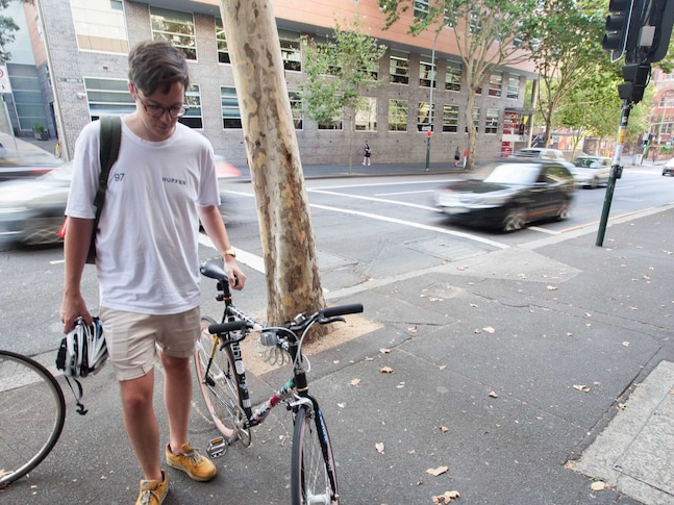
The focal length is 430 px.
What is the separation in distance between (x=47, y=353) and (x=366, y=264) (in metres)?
4.37

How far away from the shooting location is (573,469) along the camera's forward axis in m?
2.56

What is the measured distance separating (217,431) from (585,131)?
5984 centimetres

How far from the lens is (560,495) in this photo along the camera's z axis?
7.78 ft

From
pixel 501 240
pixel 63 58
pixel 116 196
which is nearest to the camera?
pixel 116 196

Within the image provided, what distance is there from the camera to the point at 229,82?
2392cm

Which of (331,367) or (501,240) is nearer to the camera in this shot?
(331,367)

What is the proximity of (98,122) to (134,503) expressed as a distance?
1.92 metres

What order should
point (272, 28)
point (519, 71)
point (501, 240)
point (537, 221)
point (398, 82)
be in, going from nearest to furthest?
1. point (272, 28)
2. point (501, 240)
3. point (537, 221)
4. point (398, 82)
5. point (519, 71)

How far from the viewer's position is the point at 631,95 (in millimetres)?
6907

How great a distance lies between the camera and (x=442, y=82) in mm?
34404

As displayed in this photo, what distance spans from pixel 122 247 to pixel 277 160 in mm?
1857

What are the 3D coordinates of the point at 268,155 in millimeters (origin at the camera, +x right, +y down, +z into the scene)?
(-562, -793, 3523)

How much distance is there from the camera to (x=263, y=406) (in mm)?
2219

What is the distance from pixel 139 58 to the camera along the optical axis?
5.50 ft

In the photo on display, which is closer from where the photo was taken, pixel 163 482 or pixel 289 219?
pixel 163 482

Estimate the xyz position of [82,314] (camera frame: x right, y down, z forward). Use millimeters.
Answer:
(-1142, 281, 1931)

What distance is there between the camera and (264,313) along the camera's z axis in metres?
4.79

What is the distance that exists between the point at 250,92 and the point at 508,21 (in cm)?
2423

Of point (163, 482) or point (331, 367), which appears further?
point (331, 367)

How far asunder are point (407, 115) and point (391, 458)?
32.9 m

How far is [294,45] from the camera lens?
26.3m

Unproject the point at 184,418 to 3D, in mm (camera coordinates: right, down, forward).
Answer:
(-847, 923, 2397)
